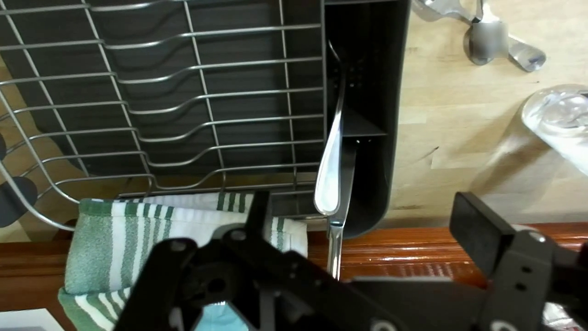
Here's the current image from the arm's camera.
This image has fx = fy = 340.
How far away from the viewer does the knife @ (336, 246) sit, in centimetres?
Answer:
30.5
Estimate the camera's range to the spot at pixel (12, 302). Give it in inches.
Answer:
14.3
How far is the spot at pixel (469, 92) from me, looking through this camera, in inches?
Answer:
15.7
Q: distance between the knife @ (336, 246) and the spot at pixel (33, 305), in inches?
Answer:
13.2
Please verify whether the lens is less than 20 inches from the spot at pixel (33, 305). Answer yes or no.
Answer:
yes
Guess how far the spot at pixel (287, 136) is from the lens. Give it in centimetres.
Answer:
37.9
